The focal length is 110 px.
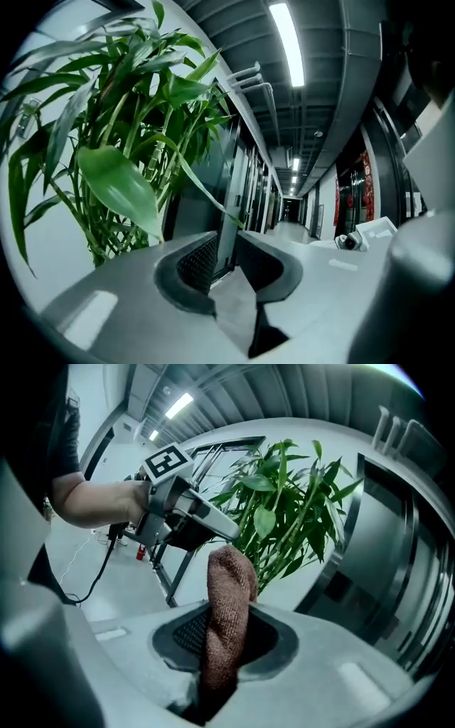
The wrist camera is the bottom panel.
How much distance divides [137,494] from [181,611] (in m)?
0.174

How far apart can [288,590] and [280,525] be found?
0.559 m

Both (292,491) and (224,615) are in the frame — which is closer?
(224,615)

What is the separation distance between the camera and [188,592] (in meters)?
1.194

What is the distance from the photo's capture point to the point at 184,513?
14.3 cm

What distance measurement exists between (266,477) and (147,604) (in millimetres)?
1895

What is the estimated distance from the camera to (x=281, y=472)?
0.291m

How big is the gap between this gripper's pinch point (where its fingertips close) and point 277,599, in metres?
0.790

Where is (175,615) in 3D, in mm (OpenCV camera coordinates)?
(-37, 48, 62)

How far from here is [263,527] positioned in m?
0.261

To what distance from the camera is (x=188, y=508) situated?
5.58 inches

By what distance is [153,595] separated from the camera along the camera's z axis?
1373 mm

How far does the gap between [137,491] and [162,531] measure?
8.0cm

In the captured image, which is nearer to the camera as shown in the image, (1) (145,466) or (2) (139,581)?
(1) (145,466)

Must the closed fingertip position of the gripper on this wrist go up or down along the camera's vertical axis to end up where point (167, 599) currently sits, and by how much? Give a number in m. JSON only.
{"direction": "down", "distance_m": 0.743}

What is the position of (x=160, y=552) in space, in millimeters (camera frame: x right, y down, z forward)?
(-1269, 131, 1797)

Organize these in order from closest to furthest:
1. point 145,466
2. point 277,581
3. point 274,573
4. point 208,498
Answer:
point 145,466 → point 274,573 → point 277,581 → point 208,498

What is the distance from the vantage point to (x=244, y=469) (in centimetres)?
36.0

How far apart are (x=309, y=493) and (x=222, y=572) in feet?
1.368

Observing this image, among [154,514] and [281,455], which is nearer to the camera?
[154,514]

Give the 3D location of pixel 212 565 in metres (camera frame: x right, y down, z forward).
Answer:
(-0.016, 0.019, 0.102)

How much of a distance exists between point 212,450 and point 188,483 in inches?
88.60

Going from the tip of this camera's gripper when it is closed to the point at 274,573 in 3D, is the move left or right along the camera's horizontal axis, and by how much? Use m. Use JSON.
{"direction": "right", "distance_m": 0.188}

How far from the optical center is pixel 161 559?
1.808 metres

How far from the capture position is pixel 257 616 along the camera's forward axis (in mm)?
67

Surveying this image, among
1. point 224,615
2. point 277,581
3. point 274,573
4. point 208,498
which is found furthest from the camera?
point 208,498

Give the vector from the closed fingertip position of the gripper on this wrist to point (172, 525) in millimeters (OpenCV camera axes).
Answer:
(-79, -83, 45)
